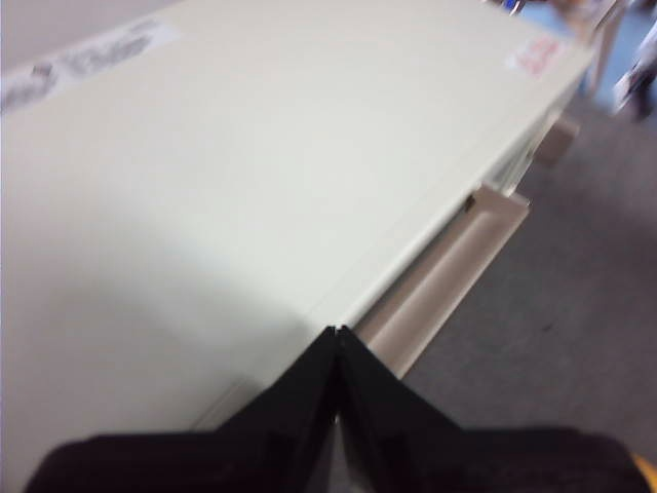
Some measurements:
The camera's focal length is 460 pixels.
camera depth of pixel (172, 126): 21.1 cm
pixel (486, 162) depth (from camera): 21.7 cm
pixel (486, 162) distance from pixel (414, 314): 8.3 cm
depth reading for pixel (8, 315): 15.4 cm
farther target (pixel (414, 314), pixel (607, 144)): pixel (607, 144)
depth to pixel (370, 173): 20.5 cm
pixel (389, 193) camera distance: 19.9 cm
